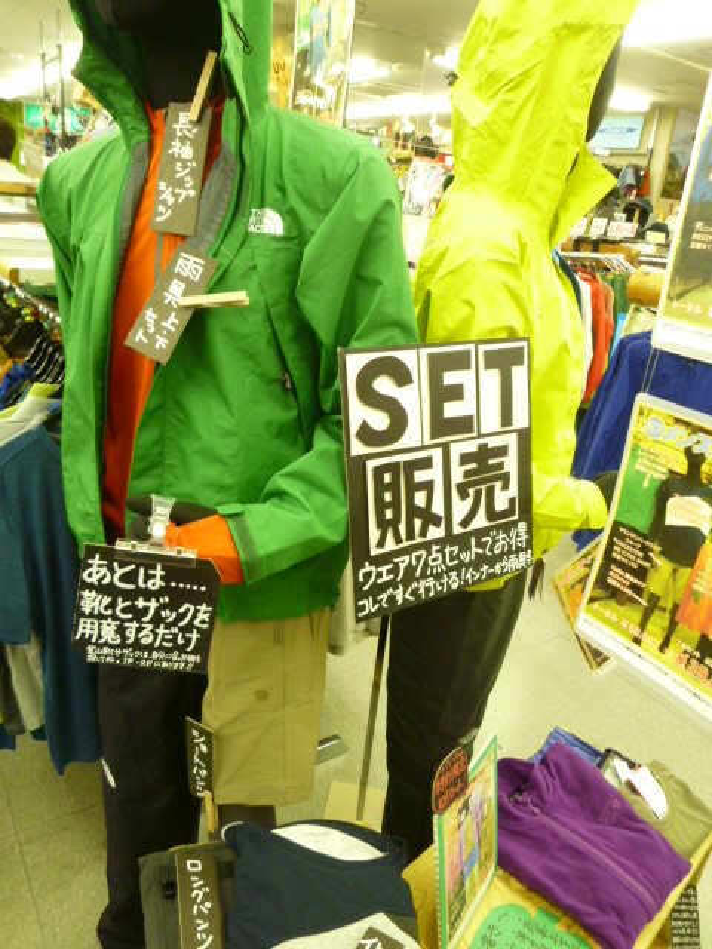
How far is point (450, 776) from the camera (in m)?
1.048
